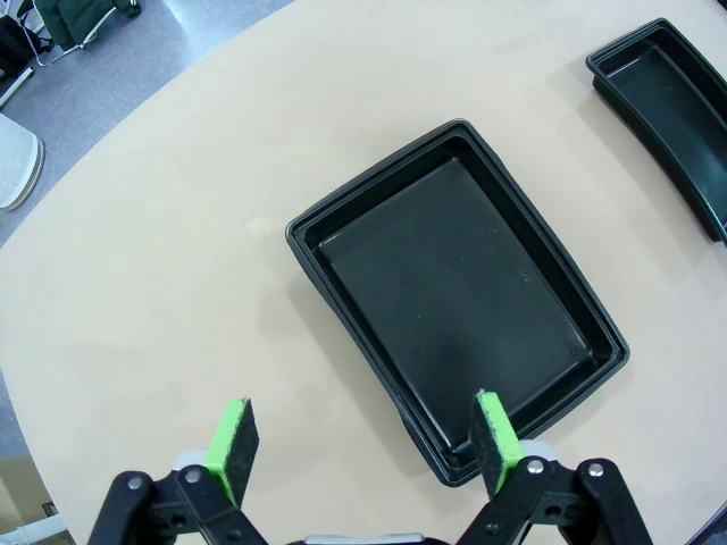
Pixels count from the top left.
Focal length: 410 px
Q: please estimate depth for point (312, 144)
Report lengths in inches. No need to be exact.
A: 11 inches
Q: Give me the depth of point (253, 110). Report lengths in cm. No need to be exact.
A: 30 centimetres
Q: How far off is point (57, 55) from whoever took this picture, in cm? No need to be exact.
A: 158 centimetres
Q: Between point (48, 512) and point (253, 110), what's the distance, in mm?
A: 1512 millimetres
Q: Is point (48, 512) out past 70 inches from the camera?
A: no
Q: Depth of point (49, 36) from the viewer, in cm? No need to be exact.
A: 163 centimetres
